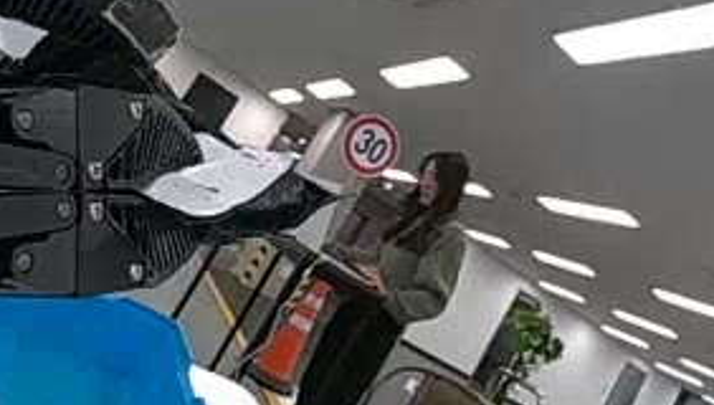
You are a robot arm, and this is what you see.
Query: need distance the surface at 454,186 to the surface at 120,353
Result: I'd say 5.5 ft.
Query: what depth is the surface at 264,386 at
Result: Estimated at 10.8 ft.
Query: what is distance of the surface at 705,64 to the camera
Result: Depth: 8.4 ft.
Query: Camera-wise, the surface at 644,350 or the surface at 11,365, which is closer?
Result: The surface at 11,365 sits closer.
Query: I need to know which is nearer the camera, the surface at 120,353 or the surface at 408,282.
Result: The surface at 120,353 is nearer the lens.
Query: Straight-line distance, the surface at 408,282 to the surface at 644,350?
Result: They're about 16.0 ft apart.
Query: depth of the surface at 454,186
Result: It's roughly 7.0 ft from the lens.
